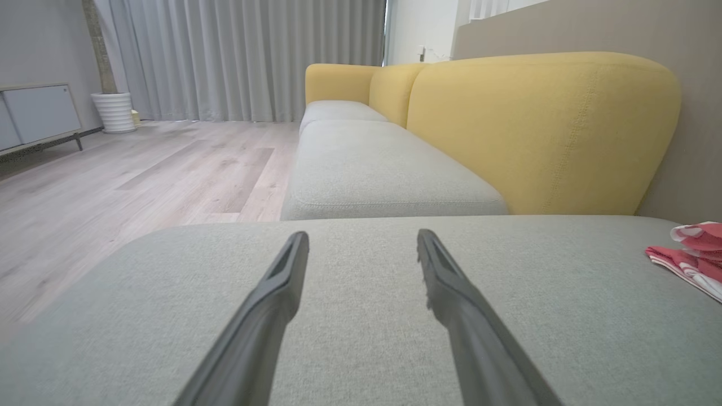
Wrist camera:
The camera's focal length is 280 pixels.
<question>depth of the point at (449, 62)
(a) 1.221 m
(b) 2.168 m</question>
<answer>a</answer>
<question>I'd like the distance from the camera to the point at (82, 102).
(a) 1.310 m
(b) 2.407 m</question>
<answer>b</answer>
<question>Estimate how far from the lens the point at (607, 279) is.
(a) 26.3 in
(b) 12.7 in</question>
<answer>b</answer>
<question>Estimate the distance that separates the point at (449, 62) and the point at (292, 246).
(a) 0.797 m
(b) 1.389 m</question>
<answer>b</answer>
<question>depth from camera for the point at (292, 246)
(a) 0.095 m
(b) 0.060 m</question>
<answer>a</answer>
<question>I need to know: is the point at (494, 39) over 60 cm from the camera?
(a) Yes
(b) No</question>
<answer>a</answer>
